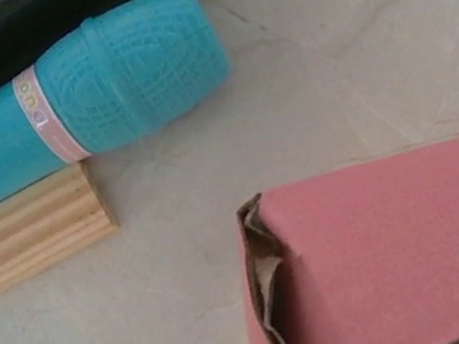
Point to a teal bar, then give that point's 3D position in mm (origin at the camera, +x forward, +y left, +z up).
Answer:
(16, 161), at (211, 74, 3)

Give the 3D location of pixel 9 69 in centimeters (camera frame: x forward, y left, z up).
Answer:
(22.4, 8.0, 3.7)

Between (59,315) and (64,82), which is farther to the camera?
(59,315)

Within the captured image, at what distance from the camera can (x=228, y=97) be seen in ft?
0.800

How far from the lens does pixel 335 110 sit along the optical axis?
0.791 feet

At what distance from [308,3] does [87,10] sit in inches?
3.49

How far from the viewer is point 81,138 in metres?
0.210

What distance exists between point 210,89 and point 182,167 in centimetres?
3.7

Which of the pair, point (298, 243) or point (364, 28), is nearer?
point (298, 243)

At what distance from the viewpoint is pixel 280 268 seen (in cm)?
6.6

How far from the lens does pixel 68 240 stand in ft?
0.737

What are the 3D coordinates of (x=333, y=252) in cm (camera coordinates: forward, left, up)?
(6.2, -1.1, -0.9)

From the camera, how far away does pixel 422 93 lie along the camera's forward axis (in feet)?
0.788

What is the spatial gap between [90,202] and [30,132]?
0.035m

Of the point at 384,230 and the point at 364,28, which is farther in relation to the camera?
the point at 364,28

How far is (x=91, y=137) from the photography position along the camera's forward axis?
21.0 centimetres

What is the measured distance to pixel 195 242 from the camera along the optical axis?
237 mm

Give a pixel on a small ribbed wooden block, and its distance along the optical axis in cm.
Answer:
(30,233), 22.5 cm

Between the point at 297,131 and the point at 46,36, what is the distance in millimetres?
101
